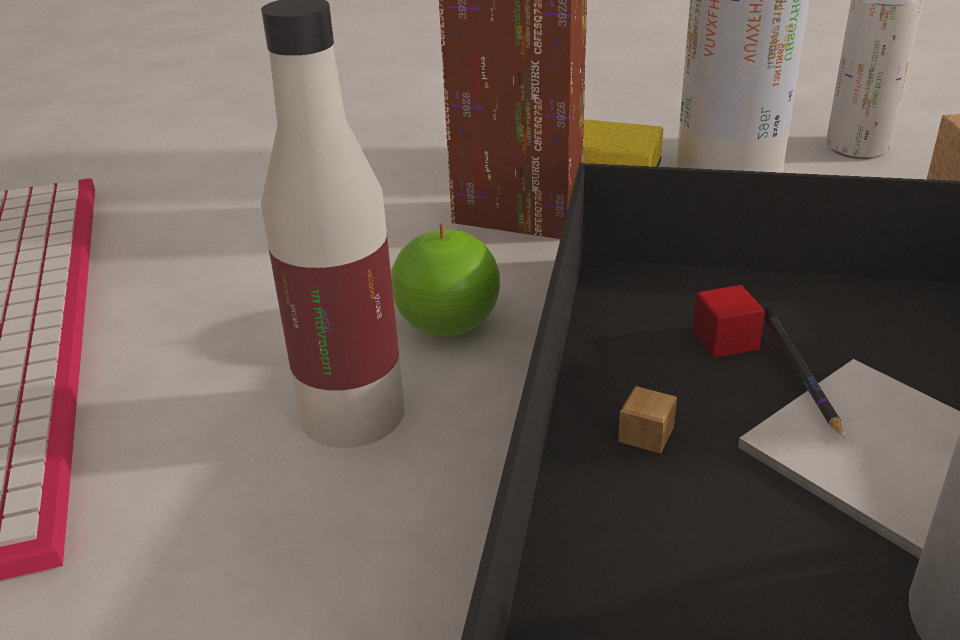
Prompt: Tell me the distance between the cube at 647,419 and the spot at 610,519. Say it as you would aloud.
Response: Fifty-nine millimetres.

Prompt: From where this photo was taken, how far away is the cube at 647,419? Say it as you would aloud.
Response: Four hundred ninety-nine millimetres.

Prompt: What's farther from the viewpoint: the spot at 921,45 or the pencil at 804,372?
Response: The spot at 921,45.

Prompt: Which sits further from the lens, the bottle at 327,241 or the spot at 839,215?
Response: The spot at 839,215.

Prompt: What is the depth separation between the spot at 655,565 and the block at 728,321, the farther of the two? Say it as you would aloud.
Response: One hundred eighteen millimetres.

